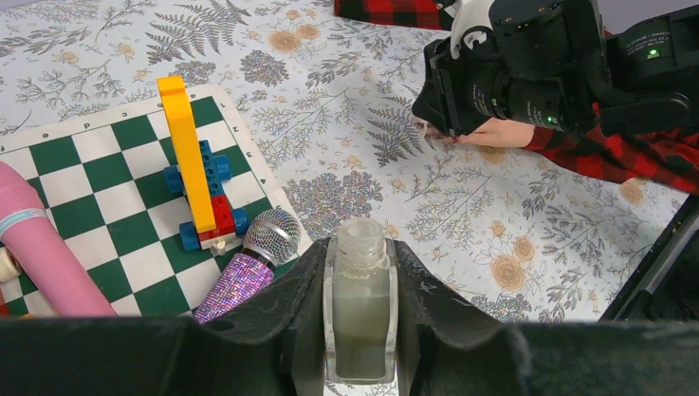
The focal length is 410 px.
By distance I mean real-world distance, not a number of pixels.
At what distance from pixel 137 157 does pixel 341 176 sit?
0.709 ft

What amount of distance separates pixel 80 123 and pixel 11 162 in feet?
0.228

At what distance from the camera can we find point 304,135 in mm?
490

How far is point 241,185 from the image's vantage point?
1.441 ft

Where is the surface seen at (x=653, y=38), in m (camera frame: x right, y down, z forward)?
(0.218, -0.115, 0.281)

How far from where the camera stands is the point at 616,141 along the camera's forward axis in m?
0.539

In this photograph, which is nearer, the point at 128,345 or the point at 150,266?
the point at 128,345

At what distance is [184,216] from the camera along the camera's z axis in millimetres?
411

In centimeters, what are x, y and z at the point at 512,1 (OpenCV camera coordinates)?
(11.9, -14.3, 29.1)

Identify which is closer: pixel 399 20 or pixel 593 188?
pixel 593 188

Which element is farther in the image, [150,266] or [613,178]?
[613,178]

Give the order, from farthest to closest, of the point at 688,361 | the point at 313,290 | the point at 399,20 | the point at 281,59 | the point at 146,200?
the point at 399,20 > the point at 281,59 > the point at 146,200 > the point at 313,290 > the point at 688,361

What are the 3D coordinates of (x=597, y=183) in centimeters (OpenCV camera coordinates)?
(35.0, -2.0, 55.5)

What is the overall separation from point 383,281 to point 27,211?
0.363m

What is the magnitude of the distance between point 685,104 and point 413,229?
26.9cm

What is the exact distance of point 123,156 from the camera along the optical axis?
427mm

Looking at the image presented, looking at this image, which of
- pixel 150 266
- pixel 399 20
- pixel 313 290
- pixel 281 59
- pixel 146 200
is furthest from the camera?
pixel 399 20

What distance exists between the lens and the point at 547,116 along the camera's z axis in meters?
0.330

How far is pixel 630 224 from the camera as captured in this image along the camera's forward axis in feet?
1.750

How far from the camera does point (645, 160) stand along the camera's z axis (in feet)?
1.828

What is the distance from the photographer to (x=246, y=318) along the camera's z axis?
7.9 cm

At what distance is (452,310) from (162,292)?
1.156 feet

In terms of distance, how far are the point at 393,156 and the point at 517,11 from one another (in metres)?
0.243
